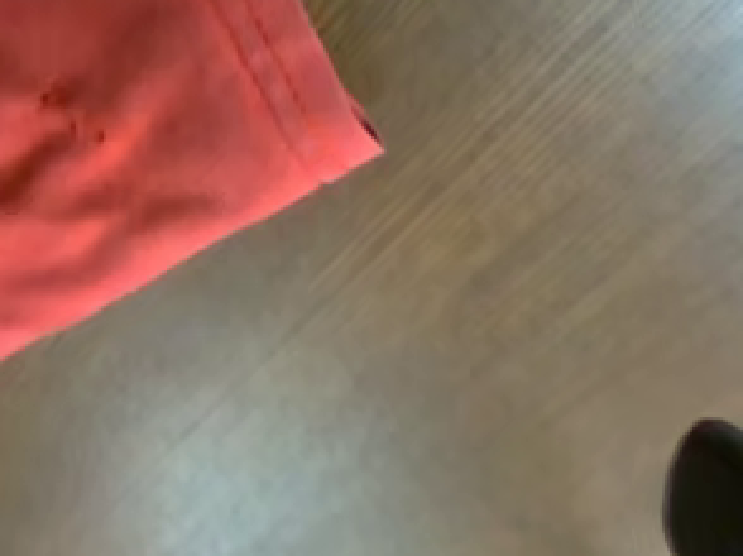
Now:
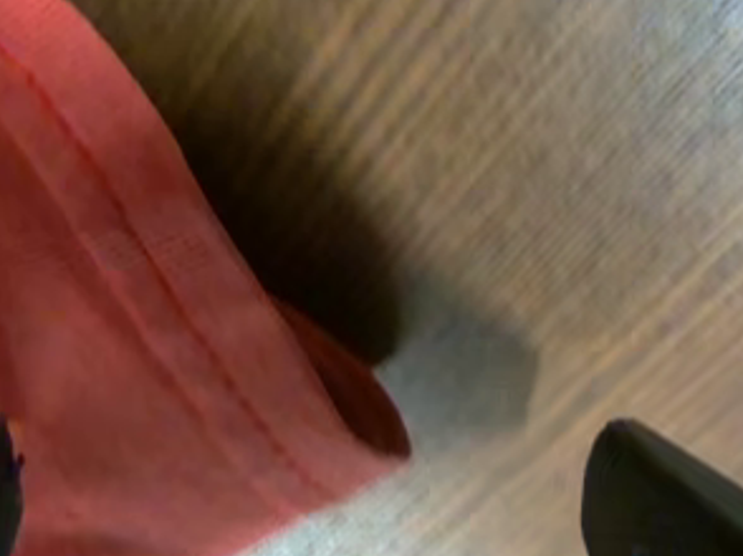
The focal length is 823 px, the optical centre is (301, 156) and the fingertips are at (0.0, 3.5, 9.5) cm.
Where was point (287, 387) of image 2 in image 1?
[324, 87]
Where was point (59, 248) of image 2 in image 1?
[195, 8]
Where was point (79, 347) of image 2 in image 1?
[197, 68]
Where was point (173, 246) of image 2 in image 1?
[267, 1]
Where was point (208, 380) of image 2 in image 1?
[277, 82]
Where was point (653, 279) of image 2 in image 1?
[527, 60]
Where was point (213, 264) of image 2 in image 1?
[290, 13]
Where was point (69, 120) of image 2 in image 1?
out of view
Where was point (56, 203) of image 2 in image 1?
out of view
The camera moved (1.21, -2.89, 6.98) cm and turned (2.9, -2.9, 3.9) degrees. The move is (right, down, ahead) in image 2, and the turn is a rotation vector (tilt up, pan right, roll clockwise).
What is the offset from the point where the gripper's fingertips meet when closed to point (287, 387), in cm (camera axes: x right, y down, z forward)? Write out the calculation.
Match in image 1: (324, 87)
Lens distortion: small
Corrected for the turn = (324, 87) rotated by (-2.9, 2.9, -3.9) degrees = (362, 126)
Disparity in y = 126 - 387 = -261 px
Pixels from centre = 126 - 156 = -30 px
Depth = (focal length * move down - pixels from centre * move ahead) / disparity = (823 * (-2.89) - (-30) * 6.98) / (-261) = (-2378.47 - (-209.4)) / (-261) = -2169.07 / (-261) = 8.3 cm
Right of the camera = (x - centre x) * depth / focal length = (287 - 301) * 8.3 / 823 = -0.1 cm
Down from the camera = (y - centre y) * depth / focal length = (387 - 156) * 8.3 / 823 = 2.3 cm
From the fingertips = (right, down, depth) - fingertips = (-0.1, 2.3, 8.3) - (0.0, 3.5, 9.5) = (-0.1, -1.2, -1.2) cm
Between the fingers? maybe
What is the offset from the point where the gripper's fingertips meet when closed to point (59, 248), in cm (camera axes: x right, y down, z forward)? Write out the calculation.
Match in image 1: (195, 8)
Lens distortion: small
Corrected for the turn = (195, 8) rotated by (-2.9, 2.9, -3.9) degrees = (229, 57)
Disparity in y = 57 - 248 = -191 px
Pixels from centre = 57 - 156 = -99 px
Depth = (focal length * move down - pixels from centre * move ahead) / disparity = (823 * (-2.89) - (-99) * 6.98) / (-191) = (-2378.47 - (-691.02)) / (-191) = -1687.45 / (-191) = 8.8 cm
Right of the camera = (x - centre x) * depth / focal length = (59 - 301) * 8.8 / 823 = -2.6 cm
Down from the camera = (y - centre y) * depth / focal length = (248 - 156) * 8.8 / 823 = 1.0 cm
From the fingertips = (right, down, depth) - fingertips = (-2.6, 1.0, 8.8) - (0.0, 3.5, 9.5) = (-2.6, -2.5, -0.7) cm
Between the fingers? no
